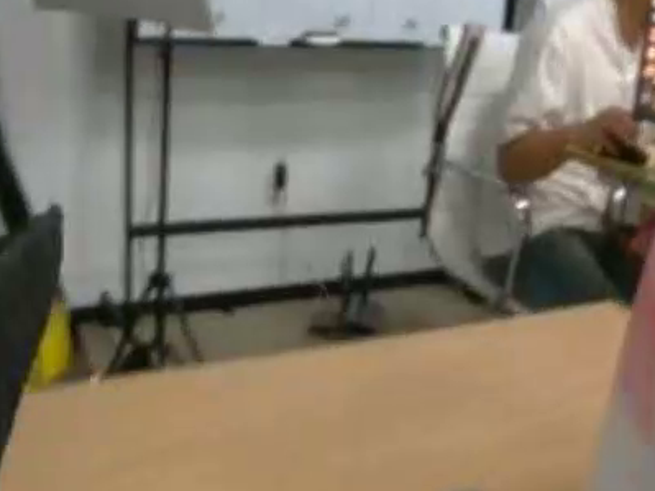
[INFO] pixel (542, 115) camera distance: 194 cm.
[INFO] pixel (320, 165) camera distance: 311 cm.
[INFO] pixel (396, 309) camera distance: 308 cm.
